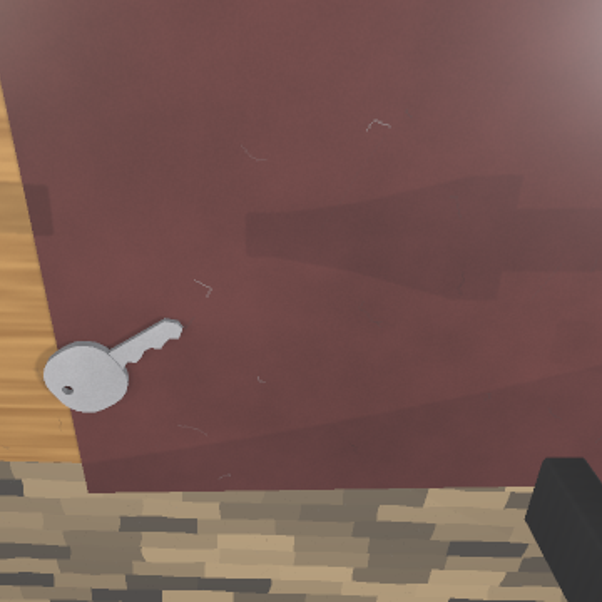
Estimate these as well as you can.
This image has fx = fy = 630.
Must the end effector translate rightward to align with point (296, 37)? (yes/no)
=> yes
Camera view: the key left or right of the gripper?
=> Left!
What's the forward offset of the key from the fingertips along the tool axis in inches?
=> Close to 4 in.
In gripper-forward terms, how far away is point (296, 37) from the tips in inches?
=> Approximately 4 in.
